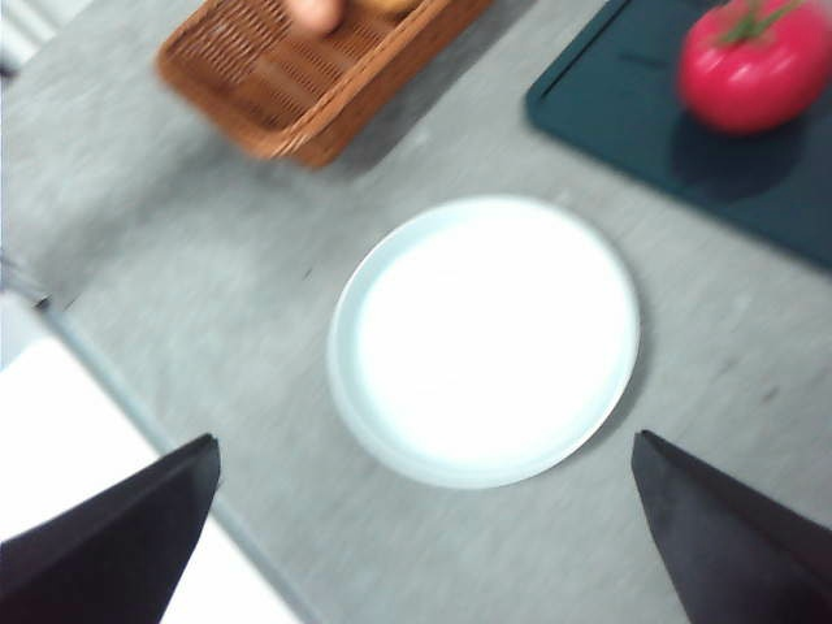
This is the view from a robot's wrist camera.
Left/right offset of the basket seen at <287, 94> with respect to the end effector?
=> 11.7 centimetres left
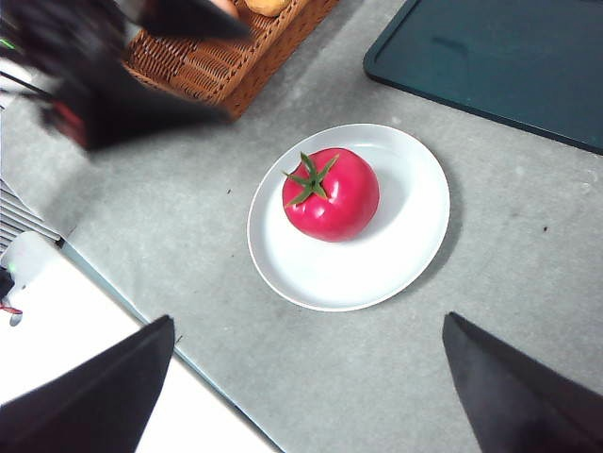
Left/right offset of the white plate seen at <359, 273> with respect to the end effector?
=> 4.3 centimetres right
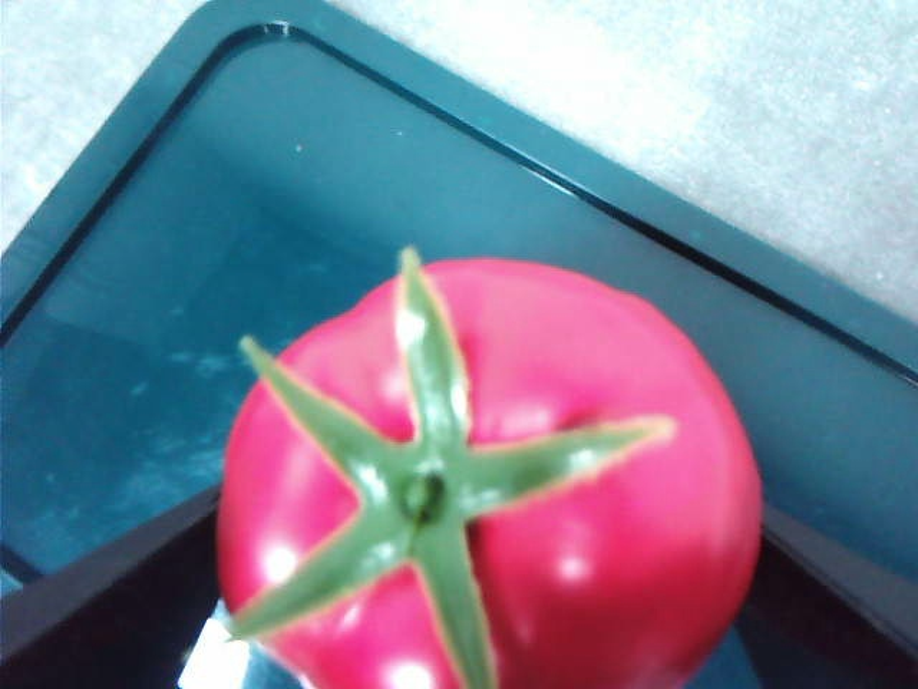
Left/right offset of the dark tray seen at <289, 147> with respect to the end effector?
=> 4.6 centimetres left
